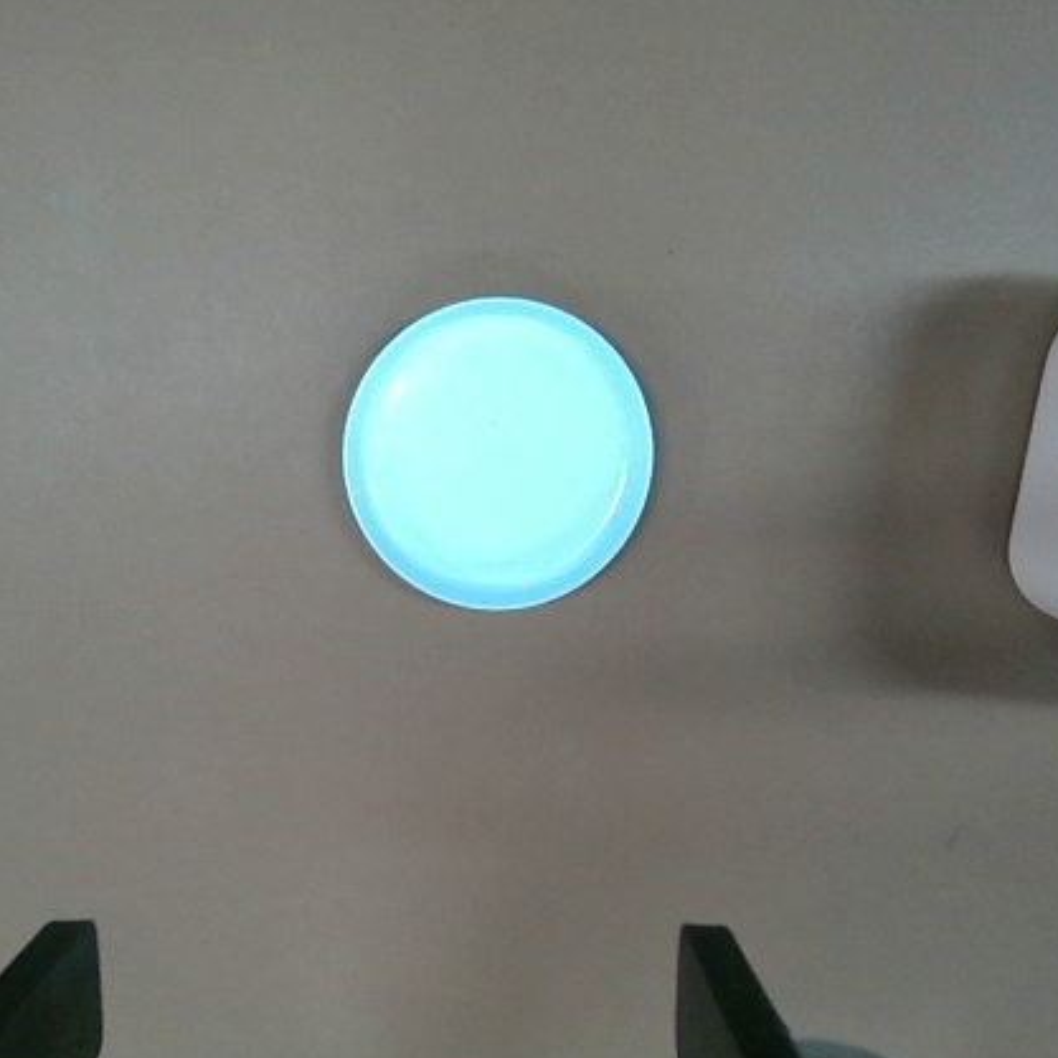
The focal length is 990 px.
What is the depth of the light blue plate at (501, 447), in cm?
59.7
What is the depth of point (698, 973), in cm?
13.9
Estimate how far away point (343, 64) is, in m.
0.57
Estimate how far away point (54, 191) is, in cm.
58.6
